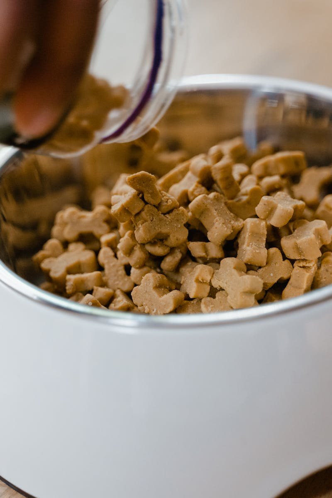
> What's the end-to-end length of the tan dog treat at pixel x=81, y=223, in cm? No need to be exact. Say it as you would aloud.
two centimetres
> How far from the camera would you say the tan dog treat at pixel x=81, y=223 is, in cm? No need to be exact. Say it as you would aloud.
thirty centimetres
